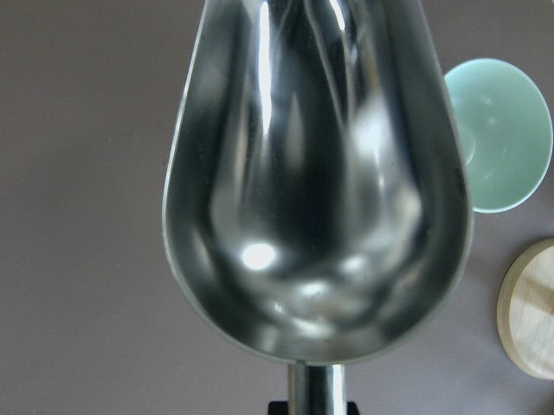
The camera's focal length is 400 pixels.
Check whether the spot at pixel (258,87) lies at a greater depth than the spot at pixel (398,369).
No.

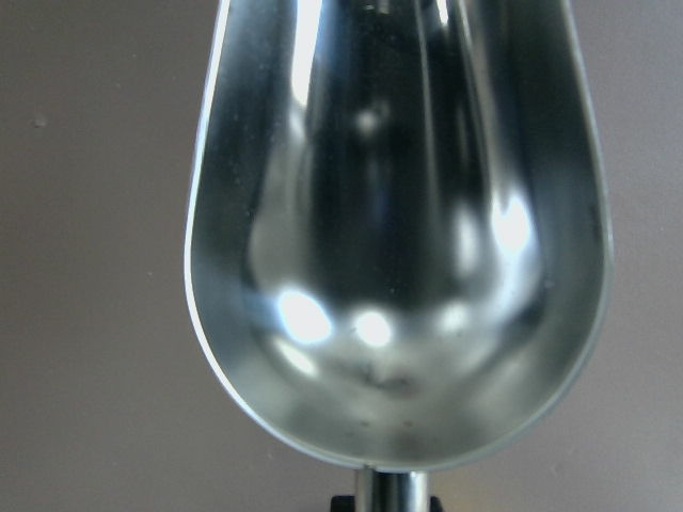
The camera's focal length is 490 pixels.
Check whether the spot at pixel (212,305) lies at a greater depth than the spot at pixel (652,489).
No.

